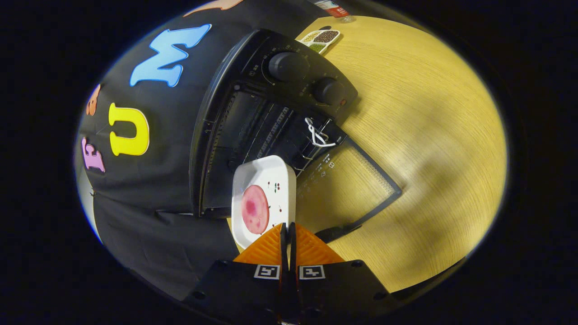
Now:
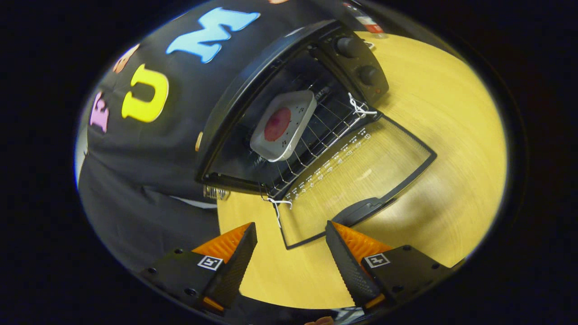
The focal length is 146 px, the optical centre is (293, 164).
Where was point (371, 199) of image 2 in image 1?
[344, 223]
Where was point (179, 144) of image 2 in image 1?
[175, 168]
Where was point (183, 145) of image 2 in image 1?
[179, 168]
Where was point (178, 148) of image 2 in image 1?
[176, 172]
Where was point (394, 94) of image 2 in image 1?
[366, 97]
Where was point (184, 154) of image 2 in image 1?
[183, 175]
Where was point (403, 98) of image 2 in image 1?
[375, 102]
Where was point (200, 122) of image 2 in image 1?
[187, 144]
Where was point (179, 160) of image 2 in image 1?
[181, 181]
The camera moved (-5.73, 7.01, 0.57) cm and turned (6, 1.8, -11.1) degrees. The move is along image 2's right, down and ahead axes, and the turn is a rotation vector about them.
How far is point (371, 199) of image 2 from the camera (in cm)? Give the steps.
Match in image 1: (344, 223)
Lens distortion: too large to triangulate
Depth ≈ 16.4 cm
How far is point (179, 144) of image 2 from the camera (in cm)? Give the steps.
Match in image 1: (175, 168)
Lens distortion: too large to triangulate
Depth ≈ 52.4 cm
